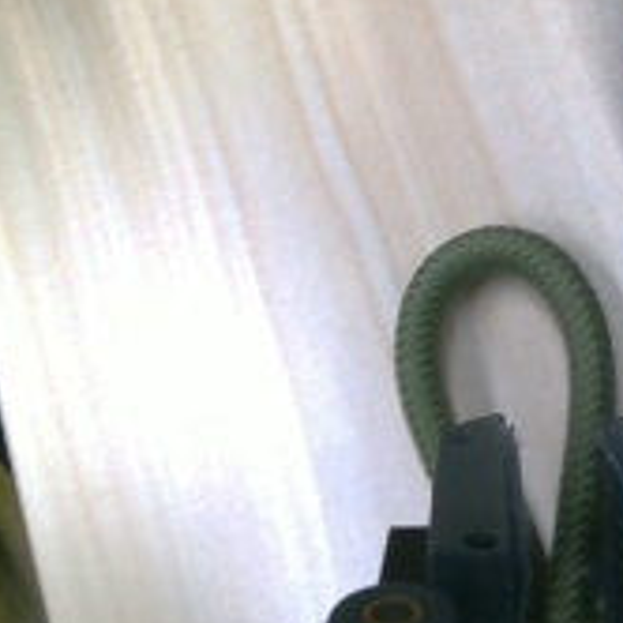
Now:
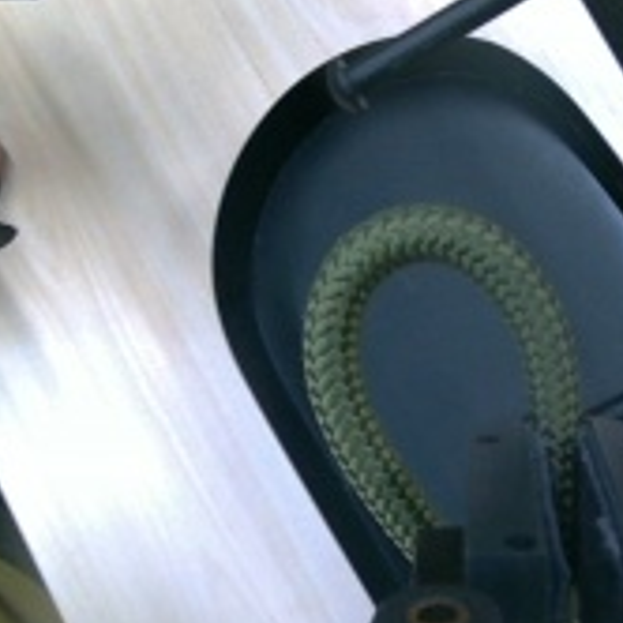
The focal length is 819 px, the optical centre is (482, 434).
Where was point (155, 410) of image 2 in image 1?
[333, 187]
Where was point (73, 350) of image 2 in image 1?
[173, 39]
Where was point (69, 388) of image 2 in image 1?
[150, 122]
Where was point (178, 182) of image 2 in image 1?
out of view
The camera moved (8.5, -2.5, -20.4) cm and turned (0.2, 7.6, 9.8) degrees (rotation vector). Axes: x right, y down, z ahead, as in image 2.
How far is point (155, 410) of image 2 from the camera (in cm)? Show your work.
In image 1: (333, 187)
Lens distortion: small
Without the rotation = (333, 187) rotated by (-0.2, -7.6, -9.8) degrees = (176, 220)
Disparity in y = 220 − 410 = -190 px
Pixels from centre = 220 − 434 = -214 px
Depth = (focal length × move down − pixels from centre × move ahead) / disparity = (819 × (-2.5) − (-214) × (-20.4)) / (-190) = (-2047.5 − 4365.6) / (-190) = -6413.1 / (-190) = 33.8 cm
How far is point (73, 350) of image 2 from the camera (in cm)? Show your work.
In image 1: (173, 39)
Lens distortion: small
Without the rotation = (173, 39) rotated by (-0.2, -7.6, -9.8) degrees = (-26, 88)
Disparity in y = 88 − 350 = -262 px
Pixels from centre = 88 − 434 = -346 px
Depth = (focal length × move down − pixels from centre × move ahead) / disparity = (819 × (-2.5) − (-346) × (-20.4)) / (-262) = (-2047.5 − 7058.4) / (-262) = -9105.9 / (-262) = 34.8 cm
